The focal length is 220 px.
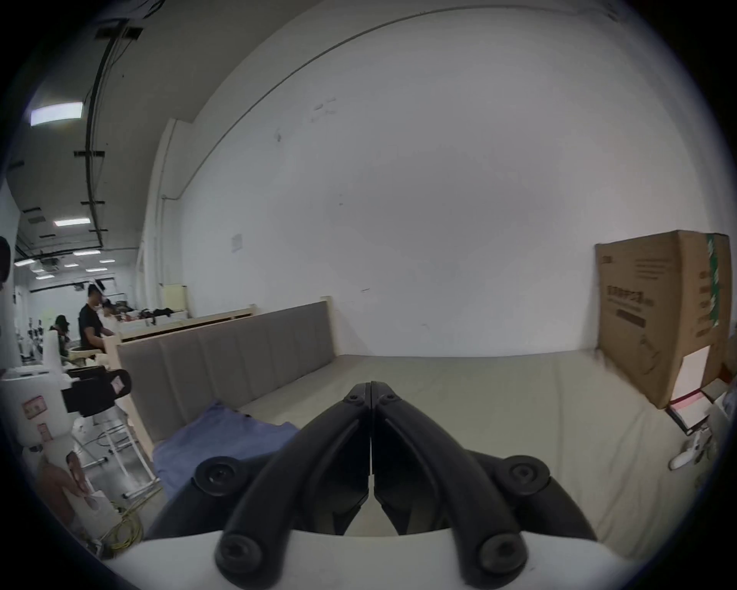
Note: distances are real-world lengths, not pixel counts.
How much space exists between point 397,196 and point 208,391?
127.9 cm

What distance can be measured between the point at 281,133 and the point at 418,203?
1.48 metres

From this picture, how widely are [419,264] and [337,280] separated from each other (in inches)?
20.65

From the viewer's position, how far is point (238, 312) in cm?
164.2

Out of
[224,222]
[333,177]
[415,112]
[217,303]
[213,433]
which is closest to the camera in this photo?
[213,433]

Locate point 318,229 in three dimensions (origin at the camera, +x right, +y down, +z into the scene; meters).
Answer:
(-0.333, -0.437, 1.375)

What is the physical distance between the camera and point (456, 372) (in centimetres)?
86.1

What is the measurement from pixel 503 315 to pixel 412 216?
678mm

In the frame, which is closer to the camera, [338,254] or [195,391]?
[195,391]

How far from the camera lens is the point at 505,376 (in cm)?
71.7

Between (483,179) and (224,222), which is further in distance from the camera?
(224,222)

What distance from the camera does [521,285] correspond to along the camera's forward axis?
0.86 meters

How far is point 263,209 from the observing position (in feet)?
5.41

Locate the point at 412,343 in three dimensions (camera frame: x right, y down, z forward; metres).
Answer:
(0.239, 0.267, 1.159)

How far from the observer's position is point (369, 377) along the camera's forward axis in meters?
0.96

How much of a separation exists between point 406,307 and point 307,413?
72.4 centimetres

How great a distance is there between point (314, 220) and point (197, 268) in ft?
8.19

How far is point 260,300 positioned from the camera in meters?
1.78

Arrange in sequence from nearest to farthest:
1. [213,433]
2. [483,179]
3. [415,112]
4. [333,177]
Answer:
1. [213,433]
2. [483,179]
3. [415,112]
4. [333,177]

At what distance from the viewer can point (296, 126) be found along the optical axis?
1.40 meters

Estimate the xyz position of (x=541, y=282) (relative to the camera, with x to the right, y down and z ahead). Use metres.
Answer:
(0.807, -0.058, 0.811)

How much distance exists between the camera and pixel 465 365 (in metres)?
0.91

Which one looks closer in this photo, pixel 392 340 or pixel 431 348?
pixel 431 348
